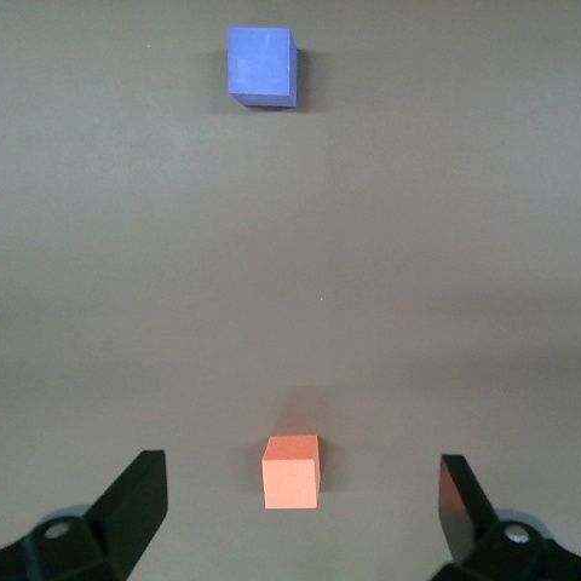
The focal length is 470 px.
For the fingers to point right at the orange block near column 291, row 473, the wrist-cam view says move down.
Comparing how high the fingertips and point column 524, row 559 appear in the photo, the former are higher.
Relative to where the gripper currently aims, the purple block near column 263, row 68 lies 6 cm left and 24 cm up.
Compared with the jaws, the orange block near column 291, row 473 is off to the left.
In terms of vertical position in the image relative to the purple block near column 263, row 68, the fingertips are further down.
